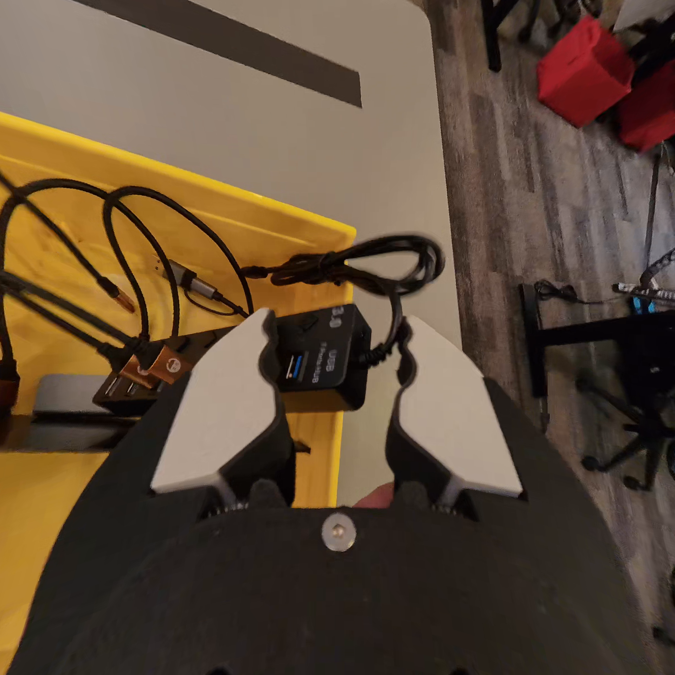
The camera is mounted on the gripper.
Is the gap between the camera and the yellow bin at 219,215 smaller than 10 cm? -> No.
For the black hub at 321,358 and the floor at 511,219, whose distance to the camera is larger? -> The floor.
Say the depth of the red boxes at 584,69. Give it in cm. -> 155.1 cm.
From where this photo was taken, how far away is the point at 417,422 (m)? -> 0.074 m.
